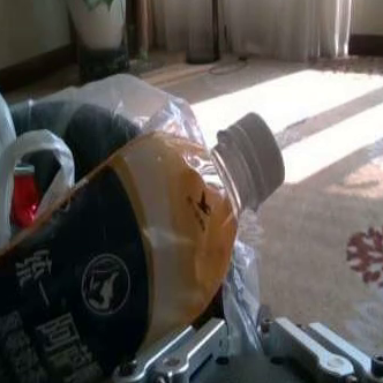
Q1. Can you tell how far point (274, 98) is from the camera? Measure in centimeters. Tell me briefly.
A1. In this image, the depth of point (274, 98) is roughly 169.2 centimeters.

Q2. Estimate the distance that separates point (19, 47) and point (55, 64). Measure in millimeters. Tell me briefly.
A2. Measured in 3D, the distance from point (19, 47) to point (55, 64) is 253 millimeters.

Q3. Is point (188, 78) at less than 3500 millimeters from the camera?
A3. yes

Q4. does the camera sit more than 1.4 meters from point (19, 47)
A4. yes

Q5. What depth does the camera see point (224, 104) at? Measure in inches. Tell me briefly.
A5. The depth of point (224, 104) is 65.9 inches.

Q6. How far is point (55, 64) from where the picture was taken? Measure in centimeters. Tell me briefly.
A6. Point (55, 64) is at a depth of 241.0 centimeters.

